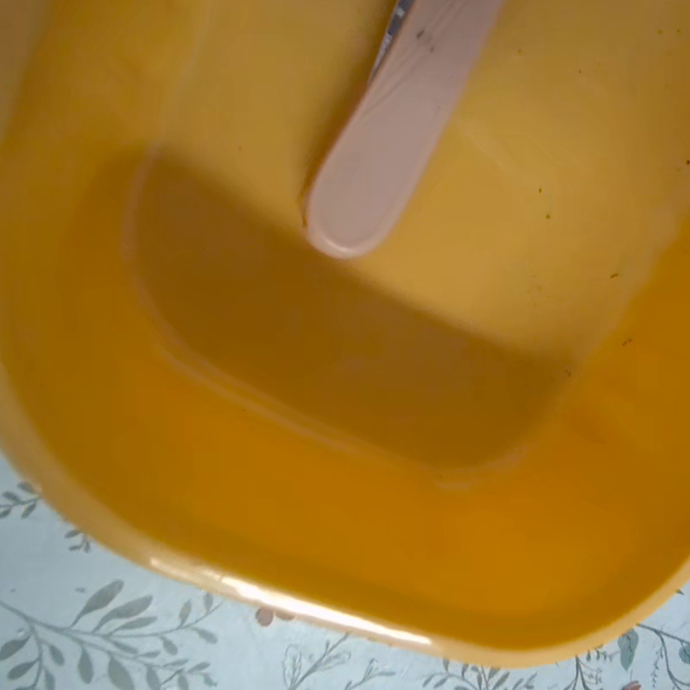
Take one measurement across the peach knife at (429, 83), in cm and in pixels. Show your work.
Physical size ≈ 2.0 cm
Edge pixels: (378, 59), (459, 97)
Size in pixels = √((459 − 378)² + (97 − 59)²) = 89 px
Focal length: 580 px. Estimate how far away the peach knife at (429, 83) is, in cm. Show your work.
Depth = focal length × physical size / size in pixels = 580 × 2.0 / 89 = 13.0 cm
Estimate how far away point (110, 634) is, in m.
0.17
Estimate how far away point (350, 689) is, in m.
0.21
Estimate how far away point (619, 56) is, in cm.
15.3
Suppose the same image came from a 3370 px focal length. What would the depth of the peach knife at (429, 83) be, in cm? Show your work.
Depth = focal length × physical size / size in pixels = 3370 × 2.0 / 89 = 75.7 cm
